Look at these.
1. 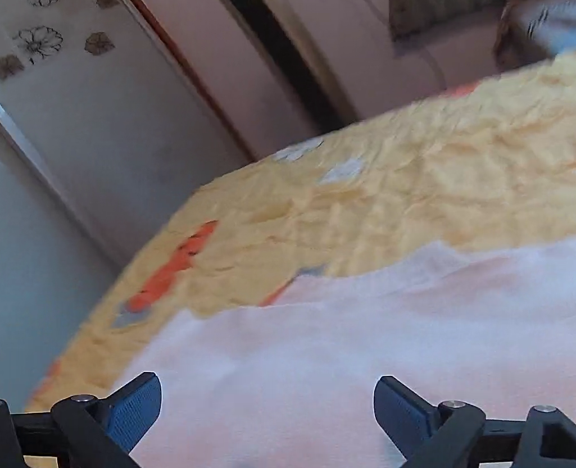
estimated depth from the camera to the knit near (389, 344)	24.2 cm
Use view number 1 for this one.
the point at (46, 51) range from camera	98.8 cm
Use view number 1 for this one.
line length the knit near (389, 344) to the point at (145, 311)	36.9 cm
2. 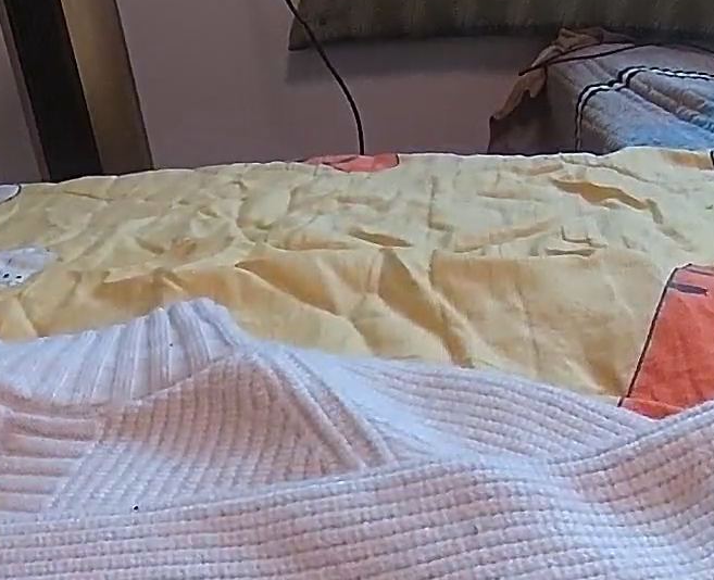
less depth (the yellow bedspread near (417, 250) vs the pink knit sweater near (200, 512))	the pink knit sweater
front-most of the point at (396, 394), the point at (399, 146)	the point at (396, 394)
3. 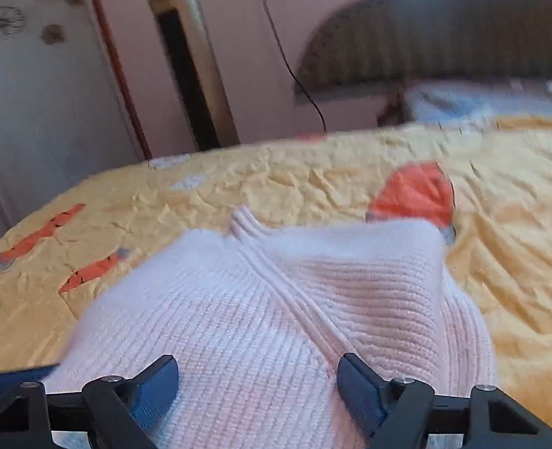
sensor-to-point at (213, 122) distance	98.3 cm
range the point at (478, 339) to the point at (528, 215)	21.8 cm
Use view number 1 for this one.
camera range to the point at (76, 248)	97.2 cm
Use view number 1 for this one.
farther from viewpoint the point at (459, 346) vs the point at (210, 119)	the point at (210, 119)
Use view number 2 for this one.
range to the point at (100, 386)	23.9 cm
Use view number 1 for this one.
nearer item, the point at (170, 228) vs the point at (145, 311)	the point at (145, 311)
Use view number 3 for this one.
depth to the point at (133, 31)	135.1 cm
